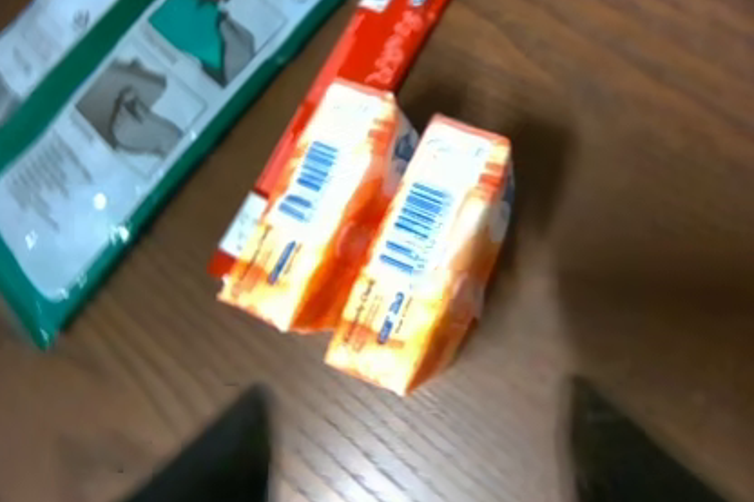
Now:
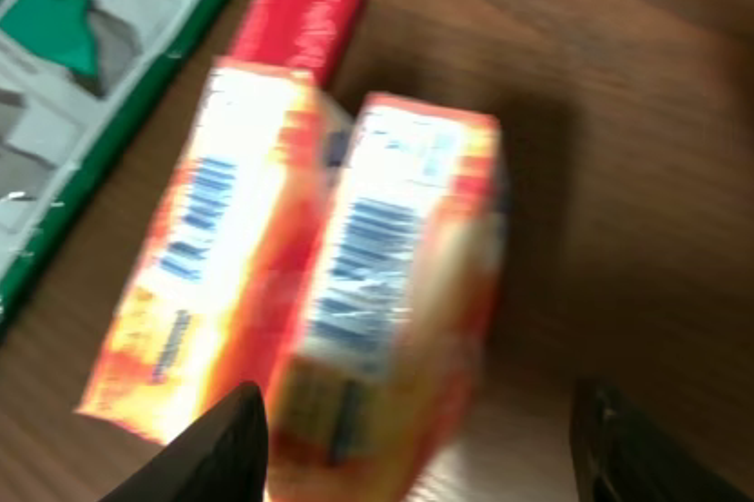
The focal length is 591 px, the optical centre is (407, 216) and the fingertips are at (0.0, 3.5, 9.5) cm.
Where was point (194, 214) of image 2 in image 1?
[305, 178]
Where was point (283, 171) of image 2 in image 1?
[369, 157]
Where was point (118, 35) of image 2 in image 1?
[241, 40]
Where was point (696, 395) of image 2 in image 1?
[628, 347]
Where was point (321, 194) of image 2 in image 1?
[390, 175]
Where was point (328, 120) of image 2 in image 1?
[400, 127]
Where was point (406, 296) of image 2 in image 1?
[441, 246]
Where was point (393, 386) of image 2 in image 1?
[425, 300]
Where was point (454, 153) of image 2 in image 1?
[481, 159]
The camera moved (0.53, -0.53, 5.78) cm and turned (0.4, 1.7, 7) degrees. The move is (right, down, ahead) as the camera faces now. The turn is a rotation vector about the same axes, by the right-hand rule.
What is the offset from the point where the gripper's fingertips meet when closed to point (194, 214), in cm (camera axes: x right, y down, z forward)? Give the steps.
In image 1: (305, 178)
Lens distortion: small
Corrected for the turn = (305, 178) rotated by (-0.4, -1.7, -7) degrees = (283, 196)
Shift in x = 283 - 194 = 89 px
Pixels from centre = 283 - 407 = -124 px
Depth = (focal length * move right - pixels from centre * move ahead) / shift = (591 * 0.53 - (-124) * 5.78) / 89 = (313.23 - (-716.72)) / 89 = 1029.95 / 89 = 11.6 cm
Right of the camera = (x - centre x) * depth / focal length = (194 - 407) * 11.6 / 591 = -4.2 cm
Down from the camera = (y - centre y) * depth / focal length = (214 - 216) * 11.6 / 591 = 0.0 cm
From the fingertips = (right, down, depth) - fingertips = (-4.2, 0.0, 11.6) - (0.0, 3.5, 9.5) = (-4.2, -3.5, 2.1) cm
Between the fingers? no
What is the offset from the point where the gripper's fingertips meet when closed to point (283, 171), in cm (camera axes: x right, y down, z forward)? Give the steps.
In image 1: (369, 157)
Lens distortion: small
Corrected for the turn = (369, 157) rotated by (-0.4, -1.7, -7) degrees = (345, 167)
Shift in x = 345 - 283 = 62 px
Pixels from centre = 345 - 407 = -62 px
Depth = (focal length * move right - pixels from centre * move ahead) / shift = (591 * 0.53 - (-62) * 5.78) / 62 = (313.23 - (-358.36)) / 62 = 671.59 / 62 = 10.8 cm
Right of the camera = (x - centre x) * depth / focal length = (283 - 407) * 10.8 / 591 = -2.3 cm
Down from the camera = (y - centre y) * depth / focal length = (171 - 216) * 10.8 / 591 = -0.8 cm
From the fingertips = (right, down, depth) - fingertips = (-2.3, -0.8, 10.8) - (0.0, 3.5, 9.5) = (-2.3, -4.3, 1.3) cm
Between the fingers? no
